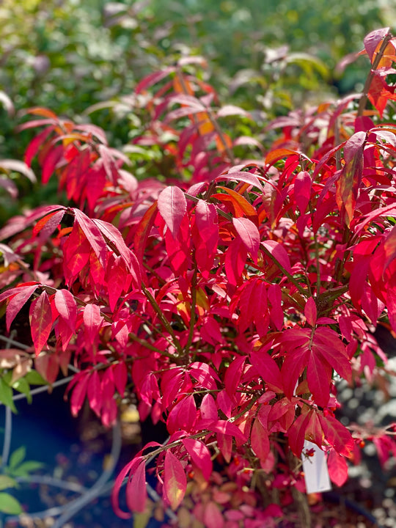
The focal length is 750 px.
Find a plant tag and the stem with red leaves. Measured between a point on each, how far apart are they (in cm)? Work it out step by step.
Plant tag: pixel (315, 469), depth: about 67.7 cm
Stem with red leaves: pixel (372, 75), depth: about 64.2 cm
Offset across the image: about 34.8 cm
Depth offset = 67.7 - 64.2 = 3.5 cm
Distance = sqrt(offset across the image^2 + depth offset^2) = sqrt(34.8^2 + 3.5^2) = 35.0 cm
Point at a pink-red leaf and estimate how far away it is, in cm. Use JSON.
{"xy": [174, 480], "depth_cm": 55.3}
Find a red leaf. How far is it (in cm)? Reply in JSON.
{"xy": [350, 174], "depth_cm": 54.4}
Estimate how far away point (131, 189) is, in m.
0.772
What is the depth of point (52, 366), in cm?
75.0
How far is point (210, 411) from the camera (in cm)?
58.6
